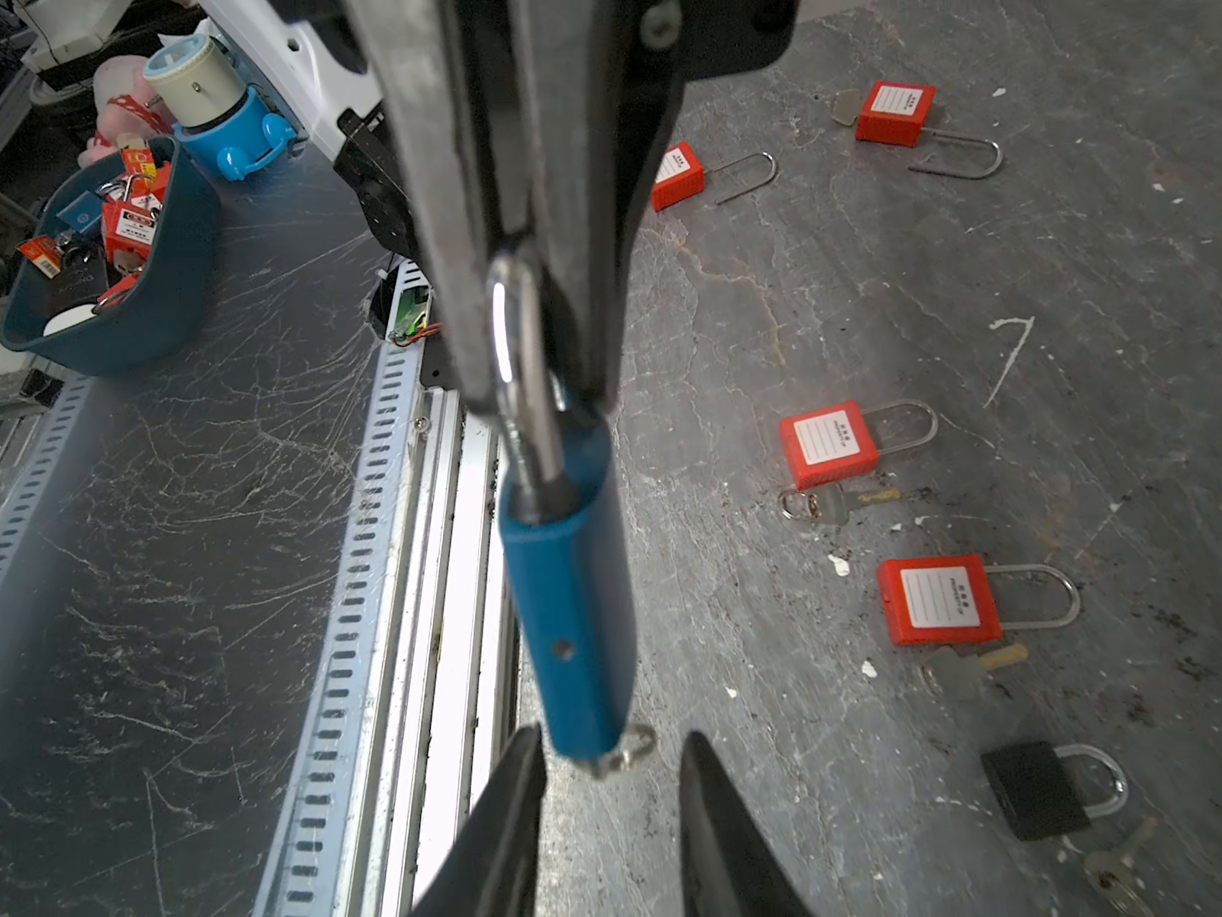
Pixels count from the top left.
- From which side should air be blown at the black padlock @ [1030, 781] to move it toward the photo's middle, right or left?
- right
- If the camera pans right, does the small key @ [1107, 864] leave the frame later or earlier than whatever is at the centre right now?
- later
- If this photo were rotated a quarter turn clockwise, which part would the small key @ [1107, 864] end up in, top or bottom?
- bottom
